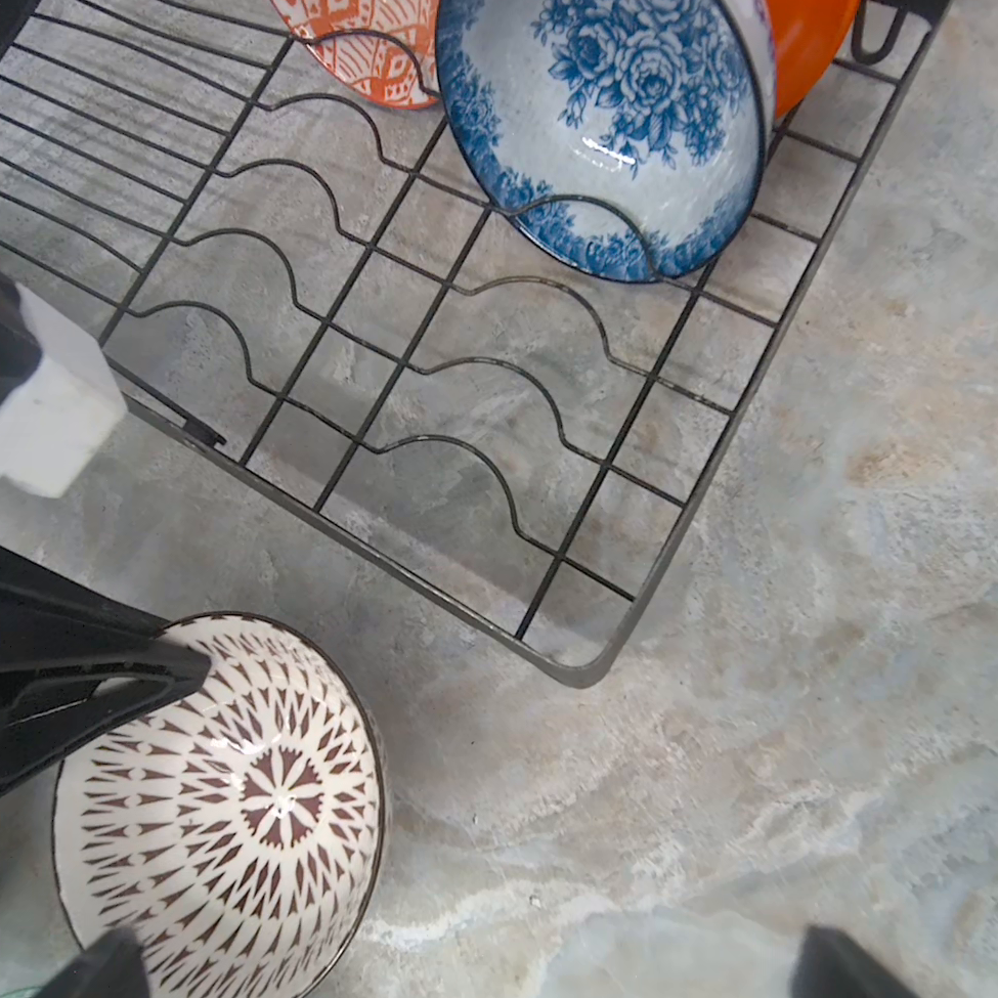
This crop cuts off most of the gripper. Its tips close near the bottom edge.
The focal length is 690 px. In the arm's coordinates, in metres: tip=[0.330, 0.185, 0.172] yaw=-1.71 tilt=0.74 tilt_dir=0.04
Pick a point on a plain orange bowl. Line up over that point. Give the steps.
Plain orange bowl: at (808, 4)
Spot straight below the gripper: (538, 847)
Offset right in the picture ~ 0.102 m
Offset up in the picture ~ 0.255 m
Picture right, in the arm's axes = (cos(yaw), sin(yaw)) = (cos(-1.71), sin(-1.71)) = (-0.139, -0.990)
Picture up, in the arm's axes = (-sin(yaw), cos(yaw)) = (0.990, -0.139)
Move = offset right * picture right + offset up * picture up = 0.102 * (-0.139, -0.990) + 0.255 * (0.990, -0.139) = (0.238, -0.136) m
Target = tip + move = (0.330, 0.185) + (0.238, -0.136) = (0.568, 0.049) m
Distance to move = sqrt(0.238**2 + (-0.136)**2) = 0.274 m
Lined up before moving (within 0.02 m)? 0.274 >= 0.02, so no
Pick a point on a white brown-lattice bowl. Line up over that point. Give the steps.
White brown-lattice bowl: at (221, 811)
Spot straight below the gripper: (538, 847)
Offset right in the picture ~ -0.113 m
Offset up in the picture ~ 0.012 m
Picture right, in the arm's axes = (cos(yaw), sin(yaw)) = (cos(-1.71), sin(-1.71)) = (-0.139, -0.990)
Picture up, in the arm's axes = (-sin(yaw), cos(yaw)) = (0.990, -0.139)
Move = offset right * picture right + offset up * picture up = -0.113 * (-0.139, -0.990) + 0.012 * (0.990, -0.139) = (0.028, 0.110) m
Target = tip + move = (0.330, 0.185) + (0.028, 0.110) = (0.358, 0.295) m
Distance to move = sqrt(0.028**2 + 0.110**2) = 0.114 m
Lined up before moving (within 0.02 m)? 0.114 >= 0.02, so no
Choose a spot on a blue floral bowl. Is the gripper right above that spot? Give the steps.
Blue floral bowl: at (603, 64)
Spot straight below the gripper: (538, 847)
Offset right in the picture ~ 0.035 m
Offset up in the picture ~ 0.260 m
Picture right, in the arm's axes = (cos(yaw), sin(yaw)) = (cos(-1.71), sin(-1.71)) = (-0.139, -0.990)
Picture up, in the arm's axes = (-sin(yaw), cos(yaw)) = (0.990, -0.139)
Move = offset right * picture right + offset up * picture up = 0.035 * (-0.139, -0.990) + 0.260 * (0.990, -0.139) = (0.253, -0.071) m
Target = tip + move = (0.330, 0.185) + (0.253, -0.071) = (0.583, 0.114) m
Distance to move = sqrt(0.253**2 + (-0.071)**2) = 0.263 m
Lined up (within 0.02 m)? 0.263 >= 0.02, so no
